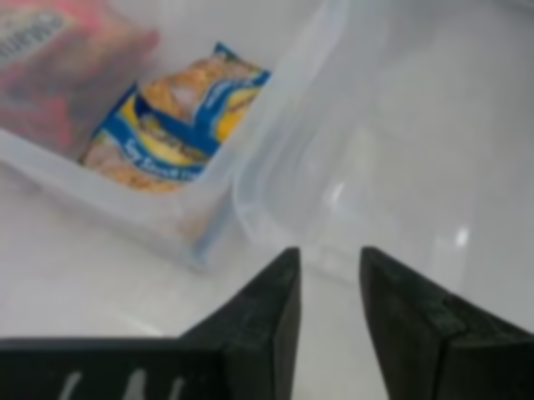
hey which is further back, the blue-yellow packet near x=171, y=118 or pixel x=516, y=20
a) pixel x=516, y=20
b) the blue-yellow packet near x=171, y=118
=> a
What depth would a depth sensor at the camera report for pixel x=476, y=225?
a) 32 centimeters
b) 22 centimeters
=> a
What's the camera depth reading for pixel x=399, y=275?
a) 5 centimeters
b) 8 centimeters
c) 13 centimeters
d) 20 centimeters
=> b
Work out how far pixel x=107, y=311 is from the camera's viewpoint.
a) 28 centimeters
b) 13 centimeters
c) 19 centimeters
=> a
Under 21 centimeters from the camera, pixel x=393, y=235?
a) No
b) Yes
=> a
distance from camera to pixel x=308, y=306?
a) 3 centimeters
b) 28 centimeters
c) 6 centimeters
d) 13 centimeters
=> b
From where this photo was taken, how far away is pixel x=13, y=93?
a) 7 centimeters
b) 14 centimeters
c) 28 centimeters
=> c
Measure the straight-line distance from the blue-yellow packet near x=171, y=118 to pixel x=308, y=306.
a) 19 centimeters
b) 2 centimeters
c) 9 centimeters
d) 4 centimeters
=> a
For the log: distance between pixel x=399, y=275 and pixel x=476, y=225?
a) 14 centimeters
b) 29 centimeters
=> b
